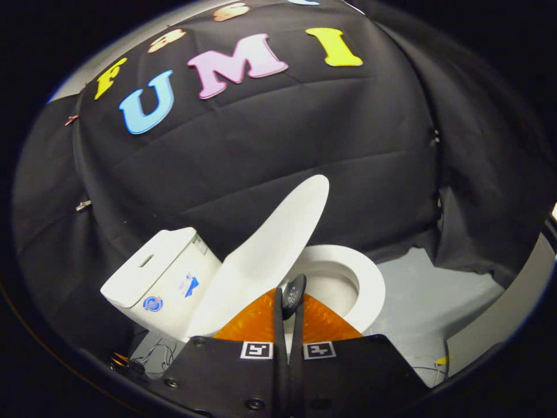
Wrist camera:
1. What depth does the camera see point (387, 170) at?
I'd estimate 663 millimeters.
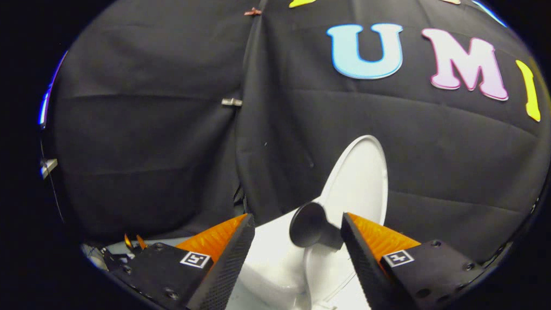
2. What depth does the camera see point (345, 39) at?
I'd estimate 561 millimeters.
